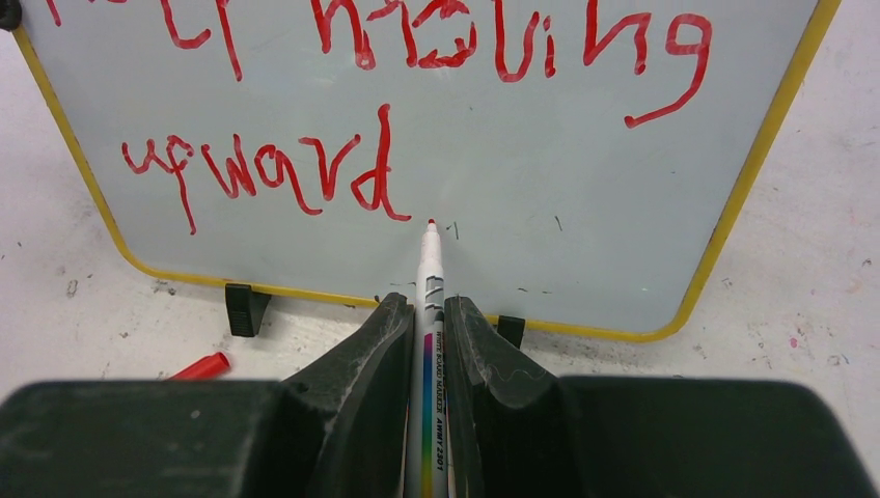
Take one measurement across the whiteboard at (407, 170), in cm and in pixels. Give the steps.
Real size: about 29.6 cm
Edges: (82, 170), (757, 170)
Apparent size = 757 - 82 = 675 px
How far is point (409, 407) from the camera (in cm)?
11.0
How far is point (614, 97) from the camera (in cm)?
15.8
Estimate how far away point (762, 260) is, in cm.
26.3
